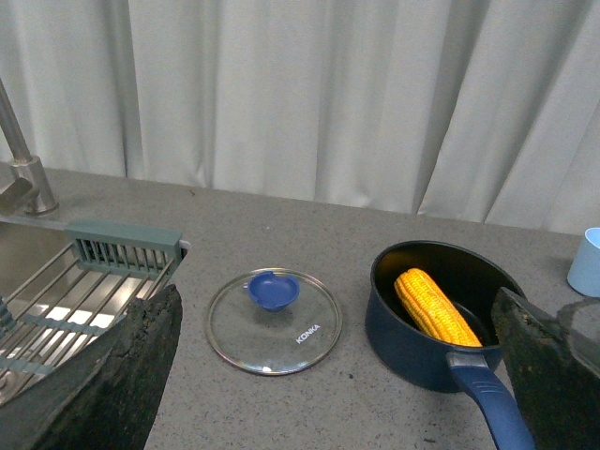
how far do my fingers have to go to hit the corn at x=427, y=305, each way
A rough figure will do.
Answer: Right by 0.14m, then down by 0.22m, then forward by 0.24m.
